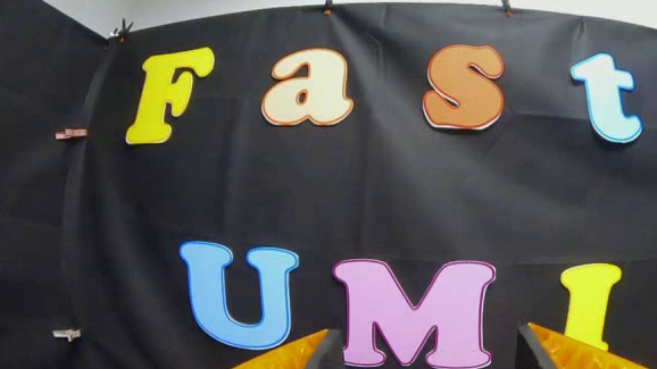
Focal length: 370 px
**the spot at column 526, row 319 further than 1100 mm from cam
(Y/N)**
N

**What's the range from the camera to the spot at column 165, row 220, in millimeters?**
That's 898 mm.

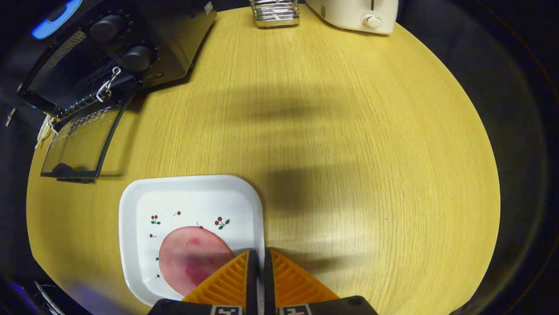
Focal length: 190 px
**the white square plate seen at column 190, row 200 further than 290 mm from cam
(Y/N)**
N

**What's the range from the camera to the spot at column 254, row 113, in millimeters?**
That's 193 mm.

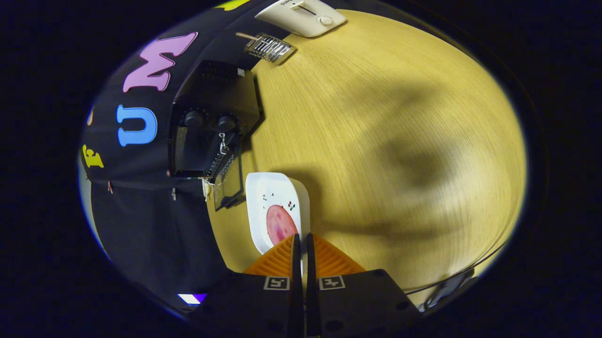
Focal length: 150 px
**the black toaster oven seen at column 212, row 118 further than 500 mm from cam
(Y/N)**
N

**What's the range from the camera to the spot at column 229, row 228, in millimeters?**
That's 464 mm.

